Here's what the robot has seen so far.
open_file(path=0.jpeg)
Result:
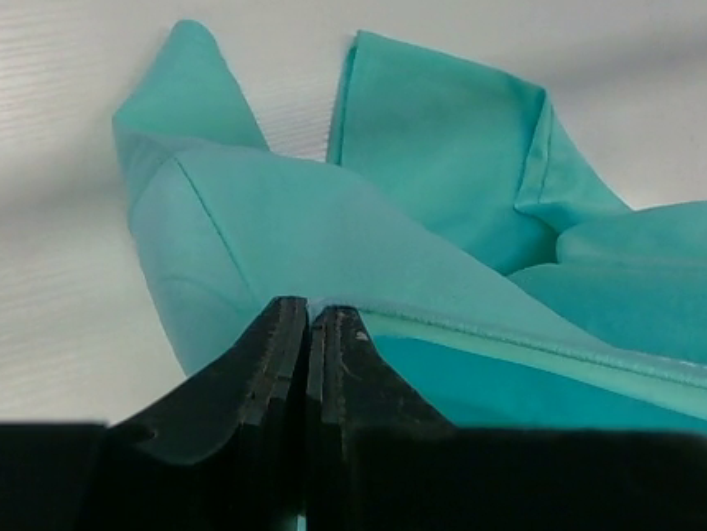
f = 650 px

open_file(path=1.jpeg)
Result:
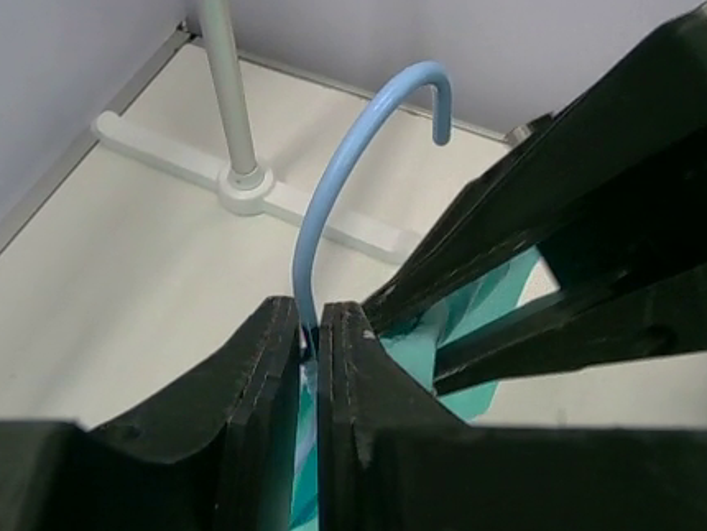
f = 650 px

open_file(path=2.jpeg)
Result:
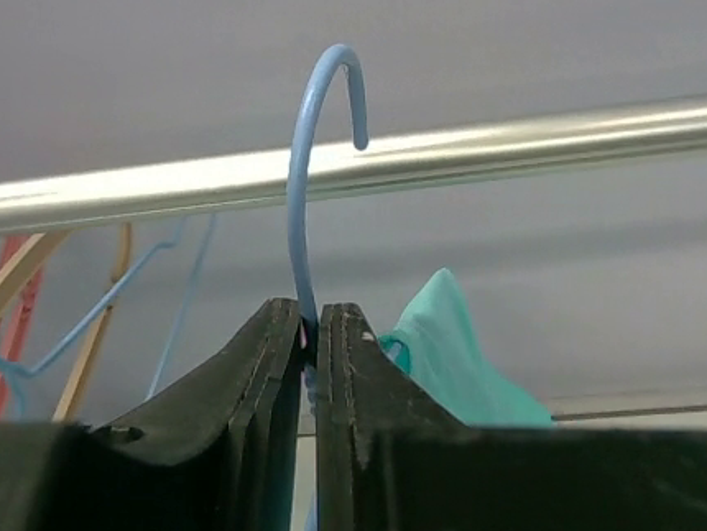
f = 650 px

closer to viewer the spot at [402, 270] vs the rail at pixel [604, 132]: the rail at pixel [604, 132]
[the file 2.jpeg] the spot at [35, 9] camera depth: 16.6 inches
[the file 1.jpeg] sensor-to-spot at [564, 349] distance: 6.5 inches
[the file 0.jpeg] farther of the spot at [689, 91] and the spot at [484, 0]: the spot at [689, 91]
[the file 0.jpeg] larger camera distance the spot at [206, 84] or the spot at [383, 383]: the spot at [206, 84]
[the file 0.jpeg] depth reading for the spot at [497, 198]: 15.3 inches
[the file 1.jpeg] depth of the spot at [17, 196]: 25.6 inches
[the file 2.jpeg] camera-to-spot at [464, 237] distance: 22.8 inches
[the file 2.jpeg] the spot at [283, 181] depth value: 8.4 inches
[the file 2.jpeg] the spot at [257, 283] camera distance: 24.2 inches
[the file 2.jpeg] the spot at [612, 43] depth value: 17.7 inches
